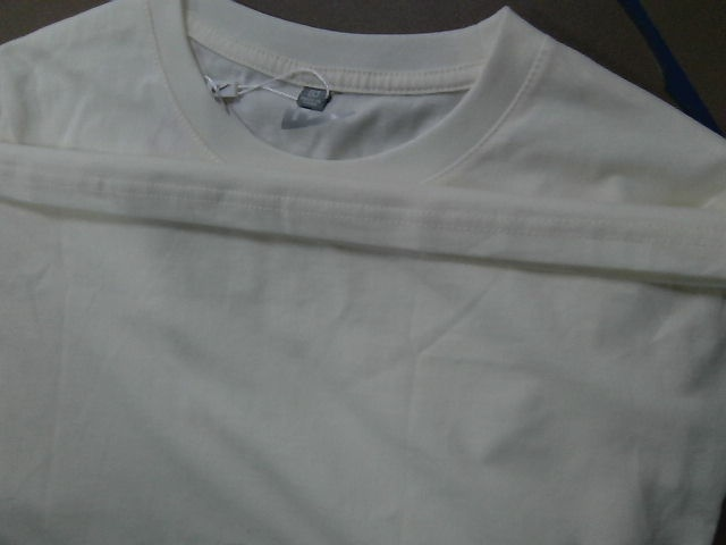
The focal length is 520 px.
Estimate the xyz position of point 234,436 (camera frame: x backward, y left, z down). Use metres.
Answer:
(-0.290, 0.072, 0.092)

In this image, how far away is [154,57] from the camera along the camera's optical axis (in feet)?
0.917

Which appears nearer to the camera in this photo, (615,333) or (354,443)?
(615,333)

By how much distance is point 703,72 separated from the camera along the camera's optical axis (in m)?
0.222

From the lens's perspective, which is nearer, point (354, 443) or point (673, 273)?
point (673, 273)

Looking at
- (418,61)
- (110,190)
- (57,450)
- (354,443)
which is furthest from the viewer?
(57,450)

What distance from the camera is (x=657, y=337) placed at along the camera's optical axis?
237 millimetres

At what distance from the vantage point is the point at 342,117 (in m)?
0.261

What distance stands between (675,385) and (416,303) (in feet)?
0.402

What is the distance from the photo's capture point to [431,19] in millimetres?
247

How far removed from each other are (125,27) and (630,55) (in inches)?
9.88

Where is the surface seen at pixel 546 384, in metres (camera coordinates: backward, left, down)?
(-0.249, -0.086, 0.054)

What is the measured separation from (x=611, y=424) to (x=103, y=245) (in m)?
0.285

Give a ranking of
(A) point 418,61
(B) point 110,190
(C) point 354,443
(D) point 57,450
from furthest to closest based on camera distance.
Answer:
(D) point 57,450 > (B) point 110,190 > (C) point 354,443 > (A) point 418,61

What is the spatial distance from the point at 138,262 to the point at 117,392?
0.257ft

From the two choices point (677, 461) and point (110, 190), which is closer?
point (677, 461)

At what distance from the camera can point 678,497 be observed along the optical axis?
242mm

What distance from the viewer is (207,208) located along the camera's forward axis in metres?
0.282

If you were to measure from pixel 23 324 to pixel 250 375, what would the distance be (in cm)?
15.3

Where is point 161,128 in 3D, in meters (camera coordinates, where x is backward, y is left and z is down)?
(-0.285, 0.110, -0.077)

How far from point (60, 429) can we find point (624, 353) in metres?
0.320

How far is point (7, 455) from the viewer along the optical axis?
1.091 ft

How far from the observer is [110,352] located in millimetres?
307
